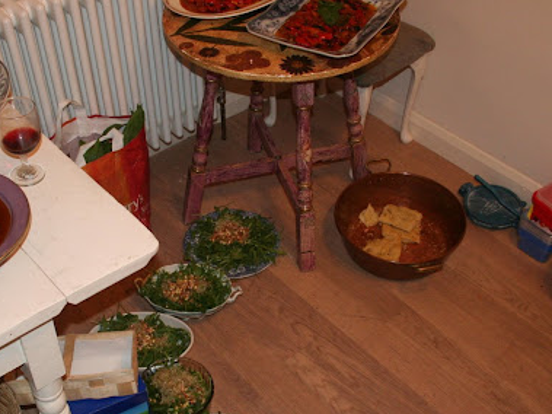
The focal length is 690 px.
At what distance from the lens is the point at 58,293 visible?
139 cm

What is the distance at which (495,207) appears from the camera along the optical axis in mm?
3078

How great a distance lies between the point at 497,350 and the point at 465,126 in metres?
1.13

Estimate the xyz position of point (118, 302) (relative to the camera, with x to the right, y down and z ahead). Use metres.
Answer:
(-0.61, 0.37, 2.61)

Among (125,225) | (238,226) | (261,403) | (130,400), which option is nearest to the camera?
(125,225)

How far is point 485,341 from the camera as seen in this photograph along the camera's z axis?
2.58 m

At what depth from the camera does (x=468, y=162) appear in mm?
3276

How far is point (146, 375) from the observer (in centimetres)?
222

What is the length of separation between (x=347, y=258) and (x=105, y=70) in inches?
48.4

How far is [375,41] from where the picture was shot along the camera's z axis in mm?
2430

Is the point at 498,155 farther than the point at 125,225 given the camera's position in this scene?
Yes

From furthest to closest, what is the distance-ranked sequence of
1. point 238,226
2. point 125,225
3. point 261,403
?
1. point 238,226
2. point 261,403
3. point 125,225

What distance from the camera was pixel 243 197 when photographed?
3.10 meters

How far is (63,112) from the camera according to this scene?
264 centimetres

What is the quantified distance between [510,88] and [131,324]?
1.86 metres

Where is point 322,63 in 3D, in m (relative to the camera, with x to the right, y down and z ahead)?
(0.15, -0.48, 2.34)

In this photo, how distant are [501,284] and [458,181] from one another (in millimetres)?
627

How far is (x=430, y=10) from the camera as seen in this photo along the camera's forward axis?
314 centimetres

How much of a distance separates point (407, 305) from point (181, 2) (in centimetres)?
143

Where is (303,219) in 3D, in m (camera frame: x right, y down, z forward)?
(0.11, 0.05, 2.70)

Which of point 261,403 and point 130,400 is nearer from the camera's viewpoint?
point 130,400

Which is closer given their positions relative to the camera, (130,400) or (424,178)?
(130,400)

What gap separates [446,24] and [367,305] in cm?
131
